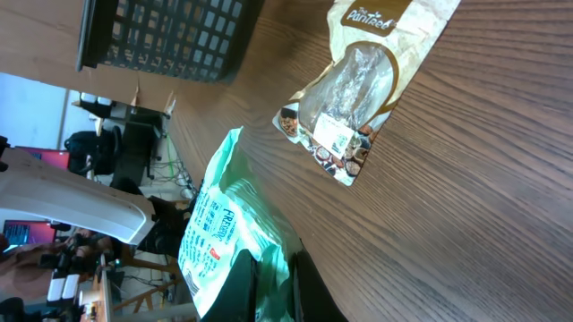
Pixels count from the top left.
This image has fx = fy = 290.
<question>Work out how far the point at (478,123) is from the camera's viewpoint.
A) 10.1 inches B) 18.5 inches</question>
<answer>A</answer>
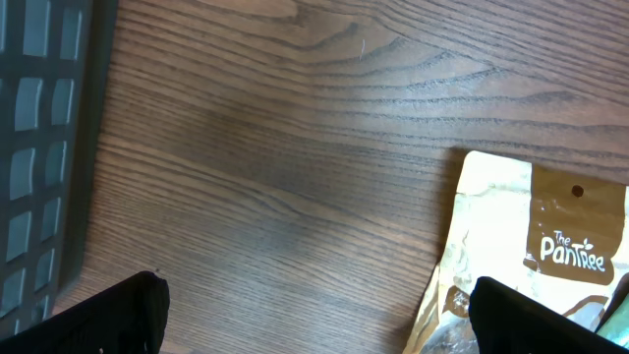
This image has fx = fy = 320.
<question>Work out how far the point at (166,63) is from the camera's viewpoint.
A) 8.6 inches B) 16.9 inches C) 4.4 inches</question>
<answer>A</answer>
